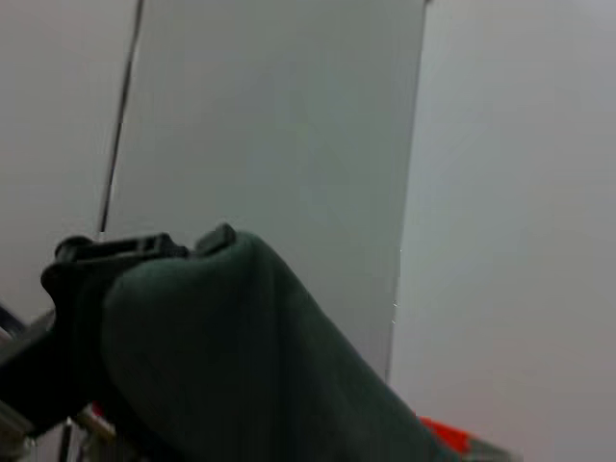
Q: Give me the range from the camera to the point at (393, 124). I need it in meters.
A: 0.851 m
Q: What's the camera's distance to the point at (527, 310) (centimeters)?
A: 63.0 cm
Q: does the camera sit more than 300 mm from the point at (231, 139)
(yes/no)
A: Yes
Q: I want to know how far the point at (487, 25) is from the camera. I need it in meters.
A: 0.785 m
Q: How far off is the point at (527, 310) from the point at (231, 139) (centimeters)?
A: 40.8 cm
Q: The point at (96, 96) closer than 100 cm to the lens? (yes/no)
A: Yes
